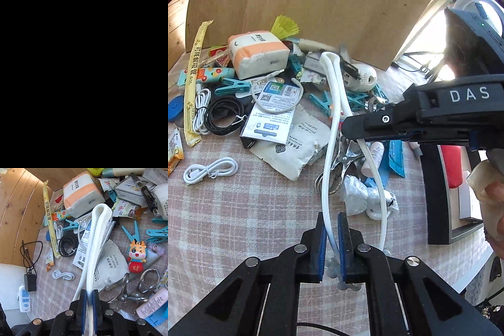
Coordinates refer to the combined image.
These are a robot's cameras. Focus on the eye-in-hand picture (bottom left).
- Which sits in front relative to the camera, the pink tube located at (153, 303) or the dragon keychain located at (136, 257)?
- The pink tube
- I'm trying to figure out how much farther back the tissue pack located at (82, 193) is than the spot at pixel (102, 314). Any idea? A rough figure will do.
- 11 cm
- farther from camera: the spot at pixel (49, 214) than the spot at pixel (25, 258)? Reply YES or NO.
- NO
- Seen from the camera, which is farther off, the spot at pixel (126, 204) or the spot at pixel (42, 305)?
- The spot at pixel (42, 305)
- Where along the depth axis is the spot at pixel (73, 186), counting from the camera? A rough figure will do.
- 20 cm
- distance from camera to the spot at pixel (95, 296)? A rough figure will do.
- 10 cm
